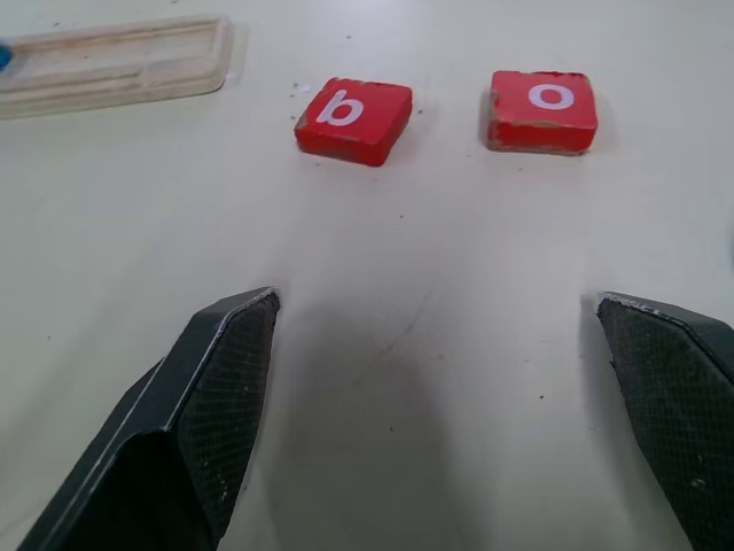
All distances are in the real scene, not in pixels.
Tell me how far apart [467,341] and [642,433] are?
0.124 ft

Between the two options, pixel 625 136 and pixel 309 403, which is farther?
pixel 625 136

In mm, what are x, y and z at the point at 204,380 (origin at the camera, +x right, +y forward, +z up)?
(-22, 65, -15)

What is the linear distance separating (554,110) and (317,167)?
0.073 meters

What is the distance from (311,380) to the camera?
0.332ft

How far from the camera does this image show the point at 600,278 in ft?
0.363

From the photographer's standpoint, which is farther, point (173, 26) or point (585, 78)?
point (173, 26)

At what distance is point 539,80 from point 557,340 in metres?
0.085

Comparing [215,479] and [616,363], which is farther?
[616,363]

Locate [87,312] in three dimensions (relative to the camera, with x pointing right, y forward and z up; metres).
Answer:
(-0.071, 0.116, -0.010)

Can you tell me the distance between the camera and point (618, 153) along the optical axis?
0.137m

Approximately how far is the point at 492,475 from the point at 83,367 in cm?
9.6

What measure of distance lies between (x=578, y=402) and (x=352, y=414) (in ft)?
0.156

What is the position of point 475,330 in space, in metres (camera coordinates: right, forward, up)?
(0.027, 0.106, -0.013)

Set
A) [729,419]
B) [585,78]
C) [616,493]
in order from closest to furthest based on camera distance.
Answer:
[729,419], [616,493], [585,78]

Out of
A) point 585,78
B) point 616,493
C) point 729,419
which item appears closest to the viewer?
point 729,419

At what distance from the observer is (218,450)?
6.8cm

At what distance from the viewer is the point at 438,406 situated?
0.096m

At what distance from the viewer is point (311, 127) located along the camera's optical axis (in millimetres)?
137

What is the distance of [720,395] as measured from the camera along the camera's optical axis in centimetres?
6.2

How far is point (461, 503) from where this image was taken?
0.279 feet

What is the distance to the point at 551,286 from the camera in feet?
0.363

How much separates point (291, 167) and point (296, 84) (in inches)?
1.87
